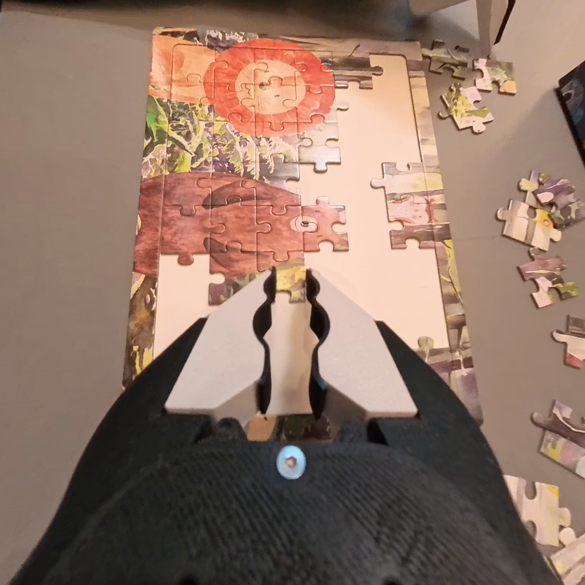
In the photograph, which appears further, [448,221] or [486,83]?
[486,83]

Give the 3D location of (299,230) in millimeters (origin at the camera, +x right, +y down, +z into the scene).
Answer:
(5, -43, 170)

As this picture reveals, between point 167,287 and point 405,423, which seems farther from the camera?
point 167,287

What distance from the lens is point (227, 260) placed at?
16.3cm

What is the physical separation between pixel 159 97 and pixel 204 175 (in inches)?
2.90

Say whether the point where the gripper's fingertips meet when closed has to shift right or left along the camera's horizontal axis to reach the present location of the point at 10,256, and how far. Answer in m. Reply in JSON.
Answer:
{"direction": "left", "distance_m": 0.178}

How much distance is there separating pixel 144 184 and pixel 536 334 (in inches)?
11.26

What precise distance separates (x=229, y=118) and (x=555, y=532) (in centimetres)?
33.9

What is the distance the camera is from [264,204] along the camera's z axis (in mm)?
172

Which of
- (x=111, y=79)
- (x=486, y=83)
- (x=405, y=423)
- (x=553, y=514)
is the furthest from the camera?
(x=486, y=83)

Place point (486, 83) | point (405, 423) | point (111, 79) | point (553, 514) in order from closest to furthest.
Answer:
point (405, 423) → point (553, 514) → point (111, 79) → point (486, 83)

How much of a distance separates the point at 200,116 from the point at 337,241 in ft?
0.453

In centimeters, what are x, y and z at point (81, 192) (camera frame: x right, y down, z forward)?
(-14.3, -6.7, 16.6)

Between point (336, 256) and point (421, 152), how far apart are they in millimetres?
110

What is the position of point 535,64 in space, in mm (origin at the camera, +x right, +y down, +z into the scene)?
(210, -198, 213)

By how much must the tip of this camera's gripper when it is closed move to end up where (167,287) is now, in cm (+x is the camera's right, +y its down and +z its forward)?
(-8.0, 1.1, 0.5)

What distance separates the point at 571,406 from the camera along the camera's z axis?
0.157 m

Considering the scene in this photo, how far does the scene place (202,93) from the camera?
18.6cm

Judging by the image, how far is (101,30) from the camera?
0.630ft

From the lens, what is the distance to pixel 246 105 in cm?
18.7

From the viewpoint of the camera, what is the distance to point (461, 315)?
0.165 metres

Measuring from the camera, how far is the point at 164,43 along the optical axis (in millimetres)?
193

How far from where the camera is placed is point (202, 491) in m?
0.046

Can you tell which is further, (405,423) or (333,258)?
(333,258)

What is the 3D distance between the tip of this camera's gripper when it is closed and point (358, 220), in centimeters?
6.4

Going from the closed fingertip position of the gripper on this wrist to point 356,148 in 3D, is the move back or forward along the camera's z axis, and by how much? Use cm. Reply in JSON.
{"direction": "forward", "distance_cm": 3.4}
